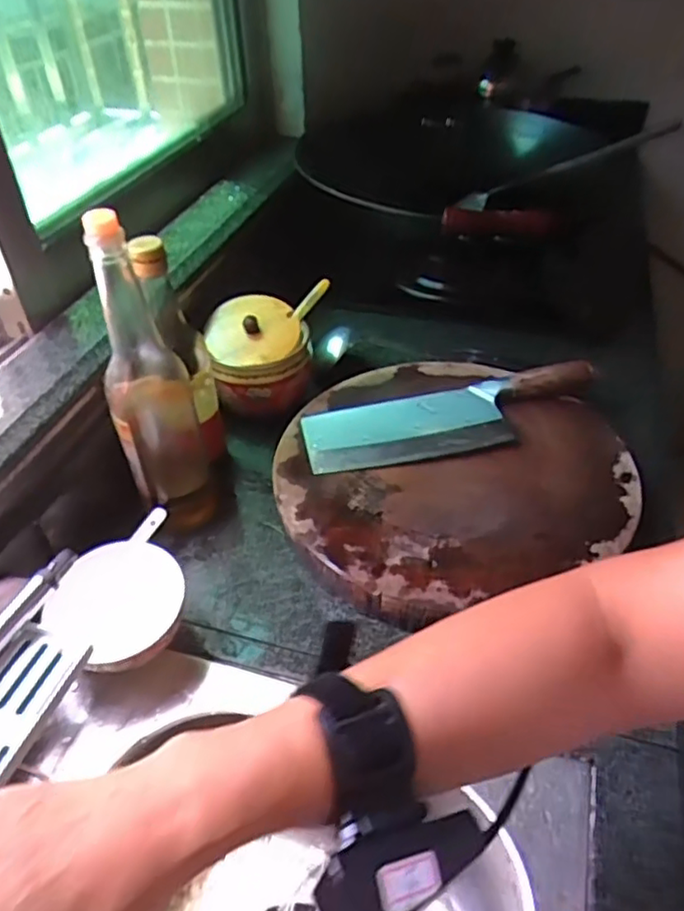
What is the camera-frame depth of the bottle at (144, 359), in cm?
56.7
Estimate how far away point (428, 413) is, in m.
0.666
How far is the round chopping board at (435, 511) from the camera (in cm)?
65.1
